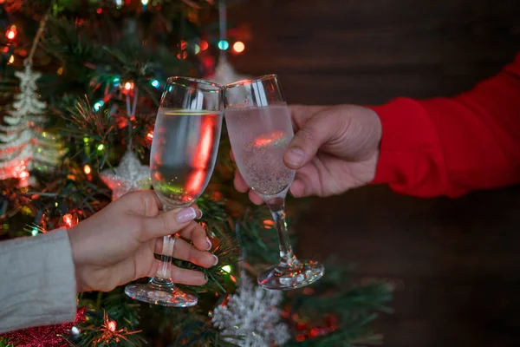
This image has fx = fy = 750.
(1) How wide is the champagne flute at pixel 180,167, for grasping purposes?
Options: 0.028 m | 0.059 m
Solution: 0.059 m
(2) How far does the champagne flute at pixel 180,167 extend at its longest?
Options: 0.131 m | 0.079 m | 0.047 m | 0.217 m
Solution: 0.217 m
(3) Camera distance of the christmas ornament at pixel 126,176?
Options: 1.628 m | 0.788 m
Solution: 0.788 m
